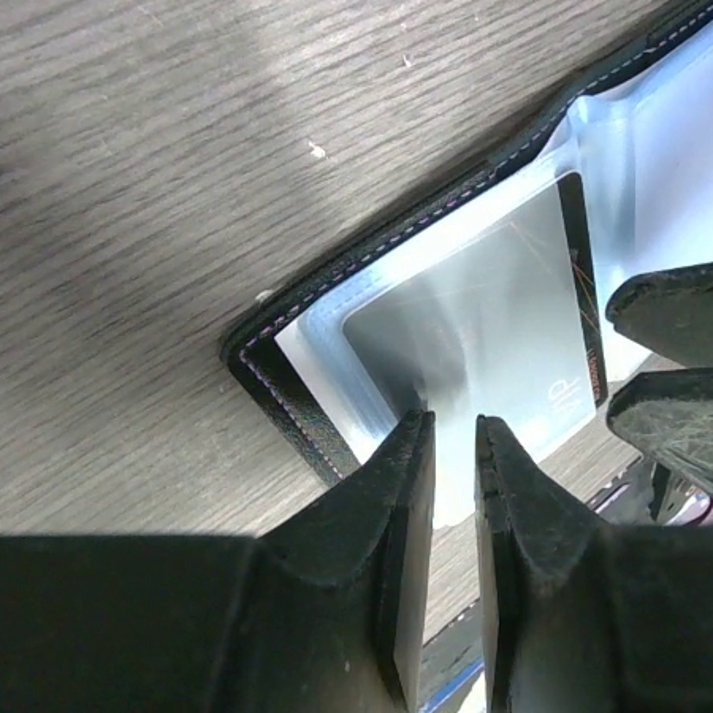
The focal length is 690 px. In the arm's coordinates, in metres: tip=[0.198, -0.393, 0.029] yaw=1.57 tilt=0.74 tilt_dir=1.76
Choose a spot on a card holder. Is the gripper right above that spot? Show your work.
Card holder: pixel (444, 319)
Spot straight below the gripper: (435, 408)
Error right in the picture ≈ 0.004 m
Error up in the picture ≈ 0.023 m
Picture right, in the arm's axes = (cos(yaw), sin(yaw)) = (cos(1.57), sin(1.57)) = (0.001, 1.000)
Picture up, in the arm's axes = (-sin(yaw), cos(yaw)) = (-1.000, 0.001)
Move = error right × picture right + error up × picture up = 0.004 × (0.001, 1.000) + 0.023 × (-1.000, 0.001) = (-0.023, 0.004) m
Target = tip + move = (0.198, -0.393) + (-0.023, 0.004) = (0.175, -0.389) m
Distance to move = √((-0.023)² + 0.004²) = 0.023 m
Lined up (within 0.02 m)? 0.023 ≥ 0.02, so no
